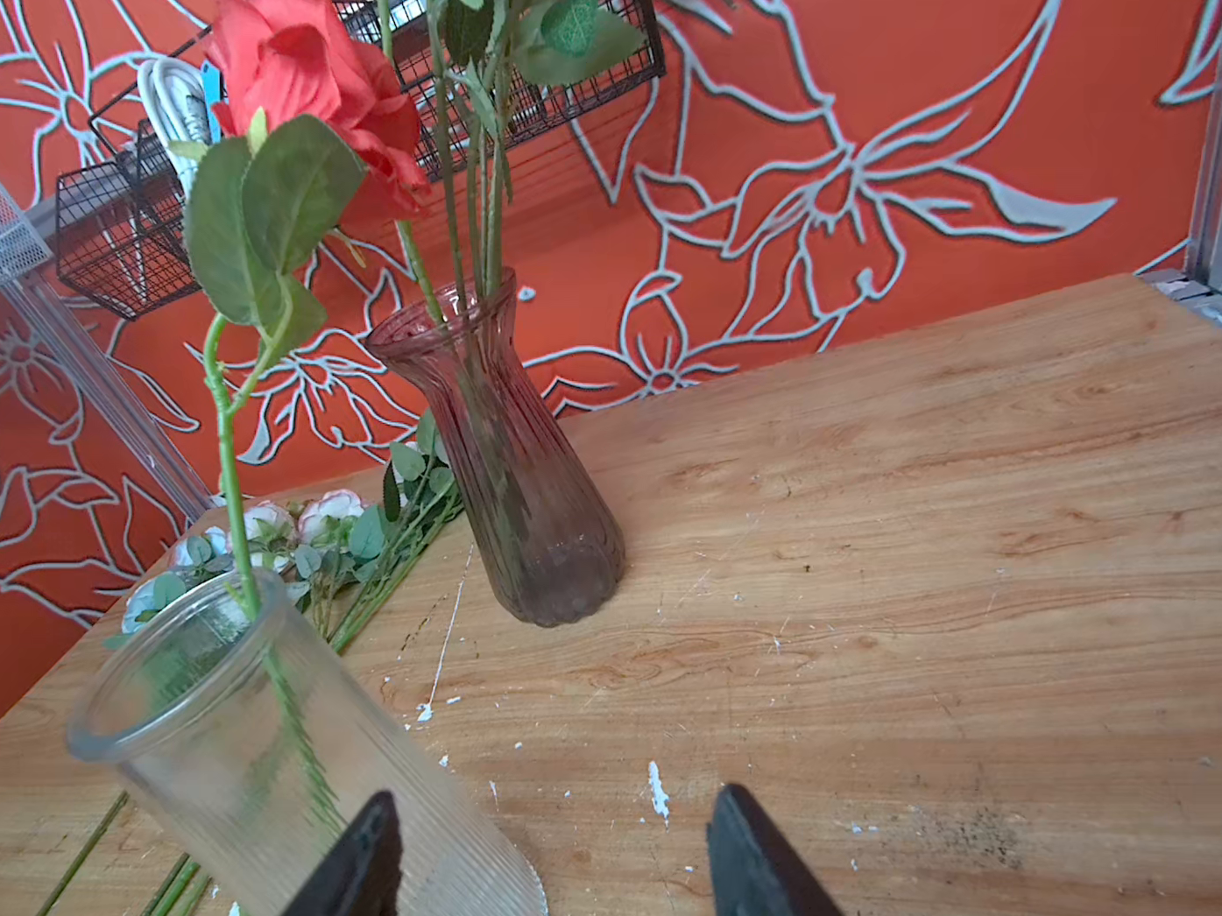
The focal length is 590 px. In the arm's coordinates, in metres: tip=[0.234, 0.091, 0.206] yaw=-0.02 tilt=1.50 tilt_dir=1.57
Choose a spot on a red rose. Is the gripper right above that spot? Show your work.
Red rose: pixel (295, 68)
Going straight down, the gripper lands: below the picture
Gap right in the picture ≈ -0.033 m
Gap up in the picture ≈ 0.164 m
Picture right, in the arm's axes = (cos(yaw), sin(yaw)) = (cos(-0.02), sin(-0.02)) = (1.000, -0.020)
Picture up, in the arm's axes = (-sin(yaw), cos(yaw)) = (0.020, 1.000)
Move = gap right * picture right + gap up * picture up = -0.033 * (1.000, -0.020) + 0.164 * (0.020, 1.000) = (-0.030, 0.165) m
Target = tip + move = (0.234, 0.091) + (-0.030, 0.165) = (0.204, 0.256) m
Length of the move = sqrt((-0.030)^2 + 0.165^2) = 0.168 m
Lined up (within 0.02 m)? 0.168 >= 0.02, so no
